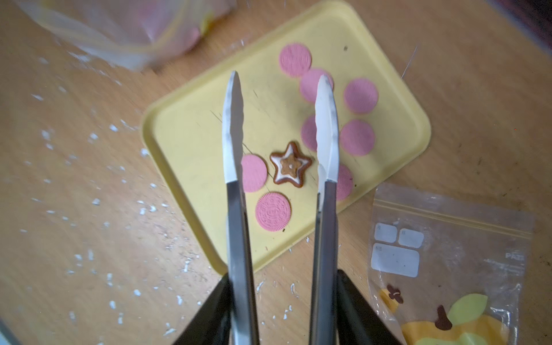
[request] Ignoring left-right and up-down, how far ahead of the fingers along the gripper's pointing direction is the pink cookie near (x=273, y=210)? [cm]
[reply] 12.3 centimetres
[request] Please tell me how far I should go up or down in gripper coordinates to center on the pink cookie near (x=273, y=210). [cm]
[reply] Down: 5.3 centimetres
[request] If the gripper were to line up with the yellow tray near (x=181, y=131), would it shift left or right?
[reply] Left
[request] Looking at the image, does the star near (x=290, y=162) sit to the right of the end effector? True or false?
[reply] True
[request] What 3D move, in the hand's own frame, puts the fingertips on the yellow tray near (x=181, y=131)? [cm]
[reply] Left: 12.5 centimetres, up: 2.2 centimetres and forward: 17.2 centimetres
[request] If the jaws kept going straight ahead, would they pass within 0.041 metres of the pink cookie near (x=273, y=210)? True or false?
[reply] False
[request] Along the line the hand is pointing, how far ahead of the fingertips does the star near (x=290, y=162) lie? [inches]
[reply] 5.5 inches
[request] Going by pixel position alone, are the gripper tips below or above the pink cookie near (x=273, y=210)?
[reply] Below
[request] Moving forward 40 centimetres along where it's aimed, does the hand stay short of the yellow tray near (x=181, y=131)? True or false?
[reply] False
